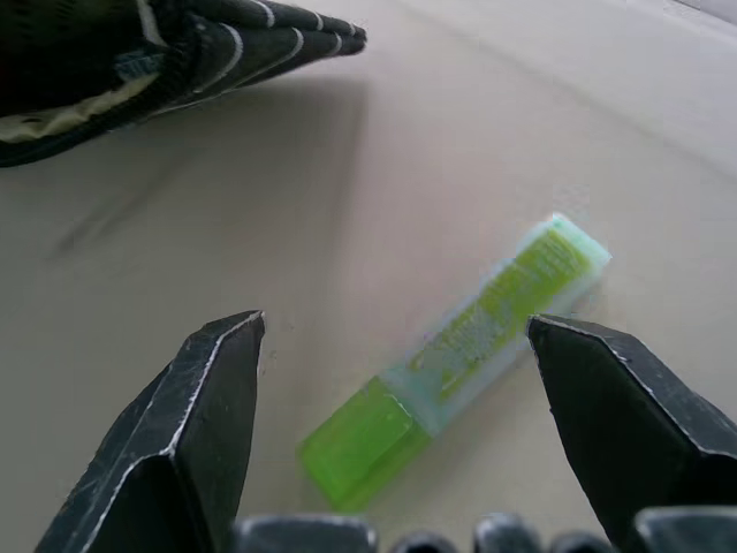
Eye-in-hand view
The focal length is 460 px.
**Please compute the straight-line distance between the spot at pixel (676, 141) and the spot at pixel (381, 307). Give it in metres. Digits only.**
0.113

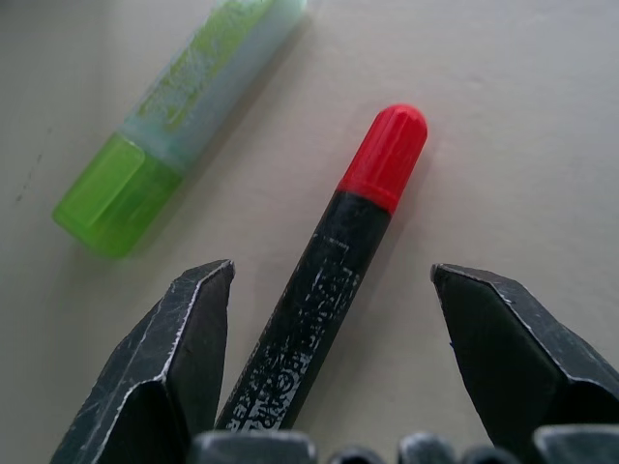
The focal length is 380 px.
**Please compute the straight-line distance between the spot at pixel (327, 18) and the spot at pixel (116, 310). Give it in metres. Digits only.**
0.118

